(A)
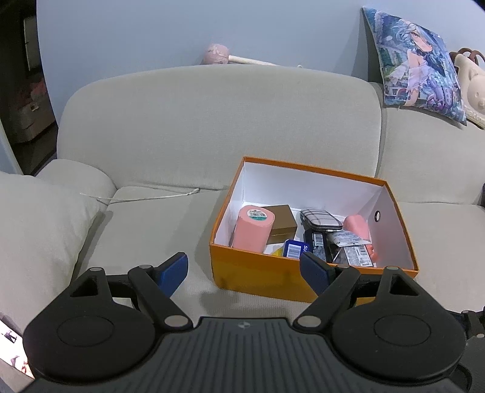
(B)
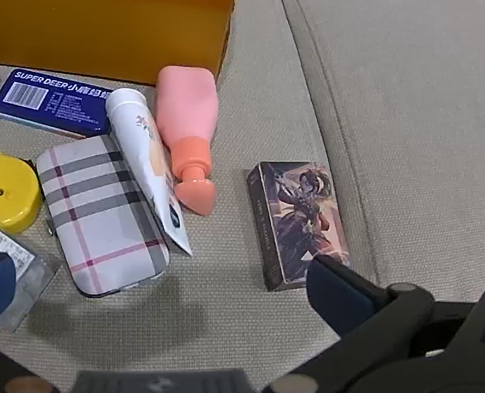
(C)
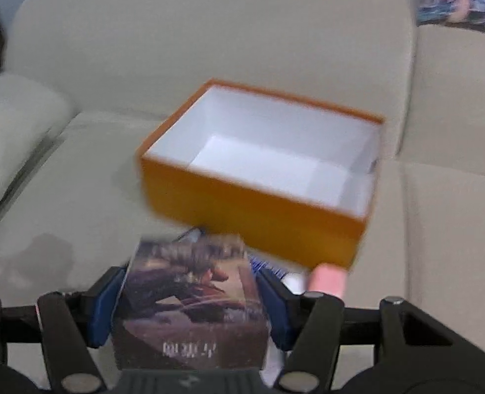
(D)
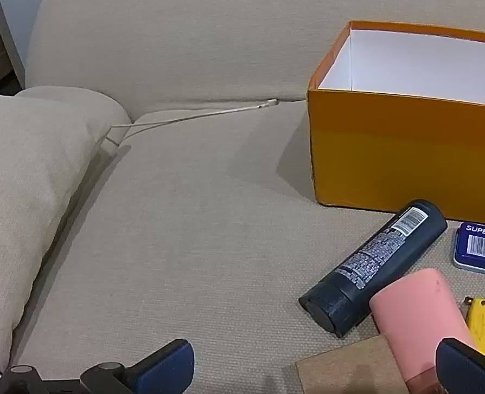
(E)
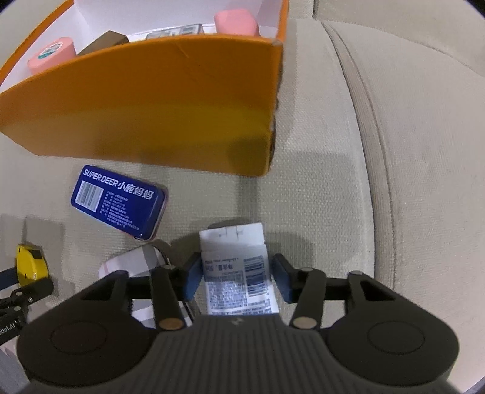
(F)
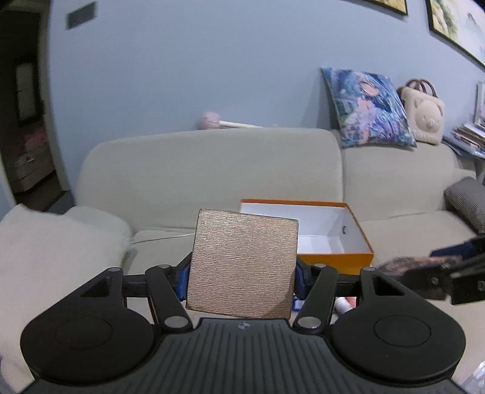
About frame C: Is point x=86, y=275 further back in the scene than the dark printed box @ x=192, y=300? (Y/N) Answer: Y
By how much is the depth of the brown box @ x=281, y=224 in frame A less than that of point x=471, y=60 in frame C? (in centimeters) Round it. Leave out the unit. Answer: 18
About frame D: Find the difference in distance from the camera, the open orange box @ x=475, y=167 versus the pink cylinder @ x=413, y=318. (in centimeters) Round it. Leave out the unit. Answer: 6
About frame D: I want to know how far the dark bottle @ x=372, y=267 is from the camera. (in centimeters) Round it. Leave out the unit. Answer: 27
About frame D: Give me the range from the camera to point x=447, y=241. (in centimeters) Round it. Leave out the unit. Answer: 31
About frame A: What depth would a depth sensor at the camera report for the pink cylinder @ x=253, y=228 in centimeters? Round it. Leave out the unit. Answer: 32
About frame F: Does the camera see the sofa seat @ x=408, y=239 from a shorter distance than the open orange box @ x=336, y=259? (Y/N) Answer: N
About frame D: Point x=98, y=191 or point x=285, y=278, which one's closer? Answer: point x=285, y=278
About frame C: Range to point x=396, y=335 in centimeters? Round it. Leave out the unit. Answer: 7
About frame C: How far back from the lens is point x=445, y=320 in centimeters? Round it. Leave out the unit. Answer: 41
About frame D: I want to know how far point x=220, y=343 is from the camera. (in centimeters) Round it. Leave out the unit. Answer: 29
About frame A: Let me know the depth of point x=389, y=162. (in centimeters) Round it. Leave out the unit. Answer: 50
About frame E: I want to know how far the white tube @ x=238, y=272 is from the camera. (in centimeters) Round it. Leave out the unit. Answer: 12
